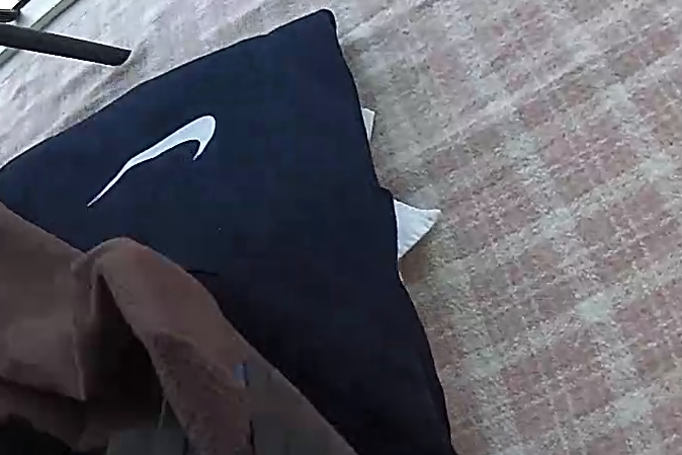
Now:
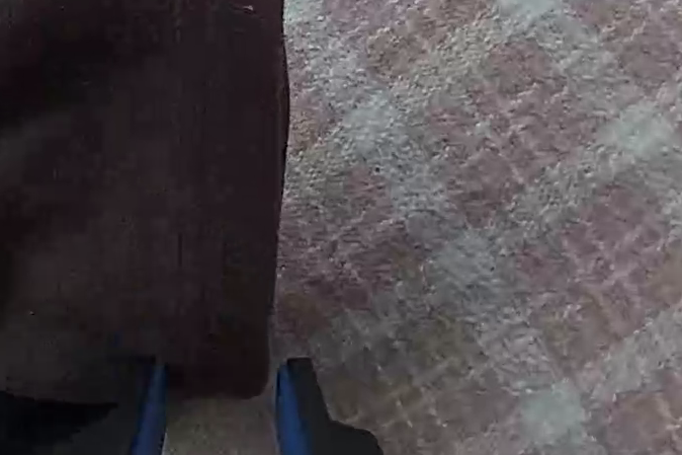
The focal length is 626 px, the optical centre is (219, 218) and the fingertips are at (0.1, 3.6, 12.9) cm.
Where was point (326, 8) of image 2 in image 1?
[618, 317]
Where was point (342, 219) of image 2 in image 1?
out of view
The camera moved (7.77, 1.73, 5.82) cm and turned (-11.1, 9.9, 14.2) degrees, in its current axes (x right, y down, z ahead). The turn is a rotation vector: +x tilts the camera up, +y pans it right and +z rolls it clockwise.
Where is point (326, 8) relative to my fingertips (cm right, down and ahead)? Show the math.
Match in image 1: (618, 317)
Lens distortion: too large to triangulate
Estimated depth ≈ 14.4 cm
Right of the camera ≈ 2.6 cm
Down from the camera ≈ -5.1 cm
Offset = (right, down, depth) - fingertips = (2.6, -5.1, 14.4) - (0.1, 3.6, 12.9) = (2.5, -8.7, 1.5) cm
Would the fingertips close on that exact spot? no
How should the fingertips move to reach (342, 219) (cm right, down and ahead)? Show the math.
Match in image 1: out of view, so can't triangulate
Estimated depth ≈ 13.5 cm
Right of the camera = (x - centre x) · depth / focal length = (342 - 219) · 13.5 / 626 = 2.7 cm
Down from the camera = (y - centre y) · depth / focal length = (219 - 218) · 13.5 / 626 = 0.0 cm
Offset = (right, down, depth) - fingertips = (2.7, 0.0, 13.5) - (0.1, 3.6, 12.9) = (2.6, -3.6, 0.6) cm
Would the fingertips close on that exact spot? no
